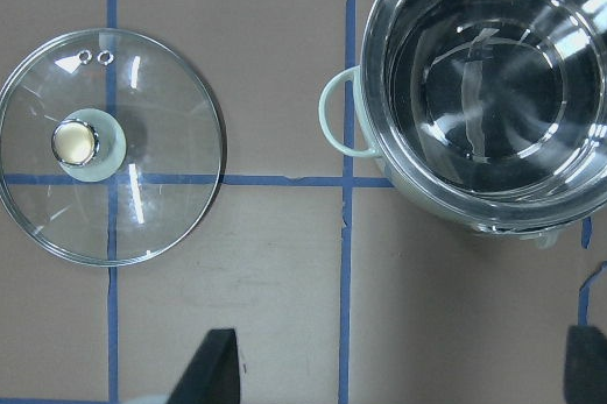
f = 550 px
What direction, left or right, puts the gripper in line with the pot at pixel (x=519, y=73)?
right
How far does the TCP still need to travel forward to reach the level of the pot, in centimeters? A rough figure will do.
It's 36 centimetres.
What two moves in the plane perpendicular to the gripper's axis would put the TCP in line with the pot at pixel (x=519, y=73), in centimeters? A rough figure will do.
It's 12 centimetres right and 9 centimetres up.
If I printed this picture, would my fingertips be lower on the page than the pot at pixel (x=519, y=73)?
Yes.
